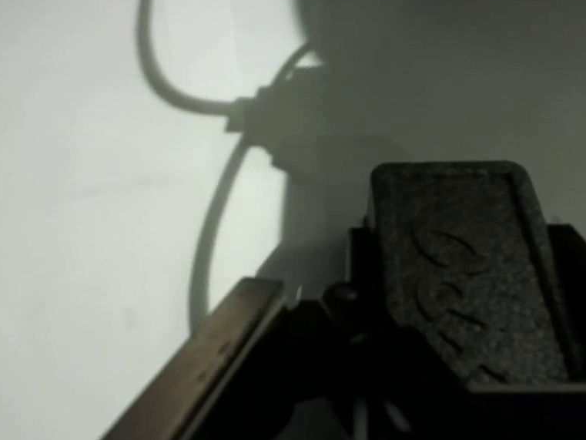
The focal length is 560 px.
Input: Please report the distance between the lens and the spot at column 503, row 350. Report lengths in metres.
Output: 0.126
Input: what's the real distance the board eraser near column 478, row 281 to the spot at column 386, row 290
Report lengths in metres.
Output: 0.024
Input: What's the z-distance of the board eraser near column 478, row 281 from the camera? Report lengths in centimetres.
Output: 13.9
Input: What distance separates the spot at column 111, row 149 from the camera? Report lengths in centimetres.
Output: 22.5
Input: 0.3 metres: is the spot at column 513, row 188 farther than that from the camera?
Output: Nope
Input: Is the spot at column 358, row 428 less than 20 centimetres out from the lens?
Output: Yep
